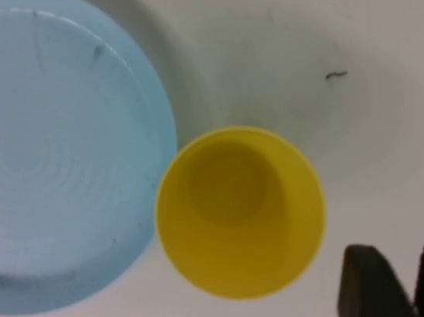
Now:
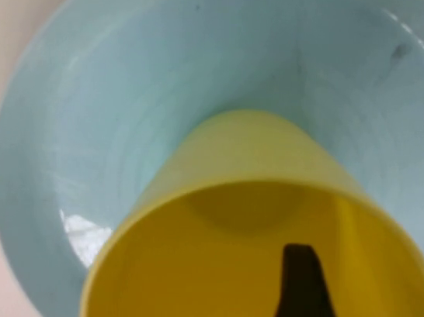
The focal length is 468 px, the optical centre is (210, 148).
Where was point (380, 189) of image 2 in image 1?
[116, 148]
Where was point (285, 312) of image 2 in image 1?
on the gripper
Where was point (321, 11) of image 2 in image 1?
[53, 33]
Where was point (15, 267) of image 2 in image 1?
out of view
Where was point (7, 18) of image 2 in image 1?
out of view
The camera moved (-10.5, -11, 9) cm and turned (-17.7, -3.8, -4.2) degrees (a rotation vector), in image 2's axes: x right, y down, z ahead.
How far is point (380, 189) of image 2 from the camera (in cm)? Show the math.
Match in image 1: (116, 148)
Lens distortion: small
Corrected for the turn = (116, 148) rotated by (17.7, 3.8, 4.2) degrees = (150, -7)
Parallax in x = 150 - 380 = -230 px
Pixels from centre = 150 - 210 = -60 px
Depth = (focal length * move right - pixels from centre * move ahead) / parallax = (468 * (-10.5) - (-60) * 9) / (-230) = (-4914 - (-540)) / (-230) = -4374 / (-230) = 19.0 cm
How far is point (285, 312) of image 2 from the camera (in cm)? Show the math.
Match in image 1: it moves with the camera, so can't triangulate
Estimated depth ≈ 8.3 cm
